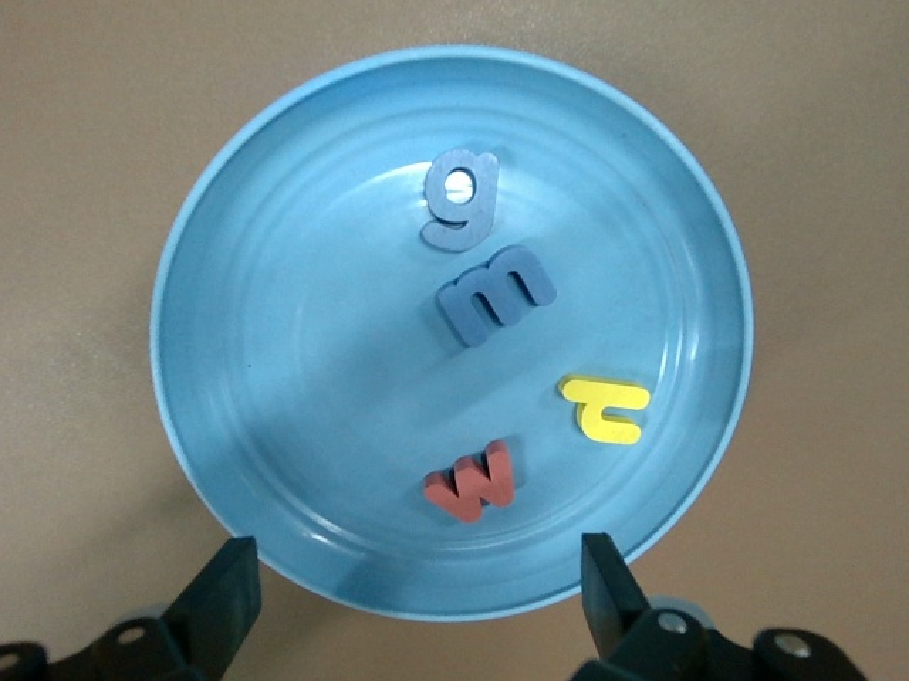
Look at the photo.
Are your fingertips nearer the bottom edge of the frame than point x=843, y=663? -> no
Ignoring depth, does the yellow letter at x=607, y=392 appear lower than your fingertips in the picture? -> no
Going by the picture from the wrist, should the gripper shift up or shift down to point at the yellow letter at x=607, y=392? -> up
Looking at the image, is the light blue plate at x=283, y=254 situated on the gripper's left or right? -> left
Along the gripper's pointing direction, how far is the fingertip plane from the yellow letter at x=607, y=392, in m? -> about 0.039 meters
